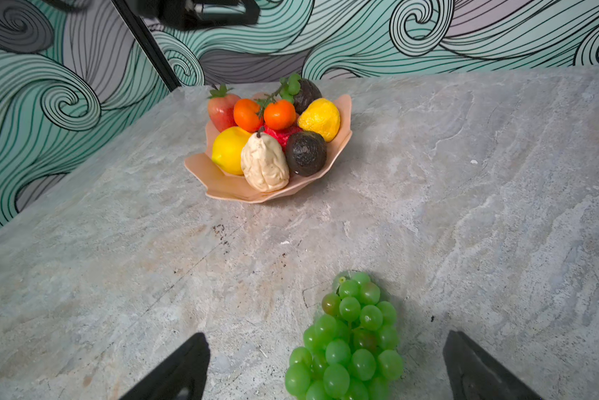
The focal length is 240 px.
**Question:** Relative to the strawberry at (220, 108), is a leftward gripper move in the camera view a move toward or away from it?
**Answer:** toward

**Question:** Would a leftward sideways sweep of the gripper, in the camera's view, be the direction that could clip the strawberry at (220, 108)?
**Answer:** yes

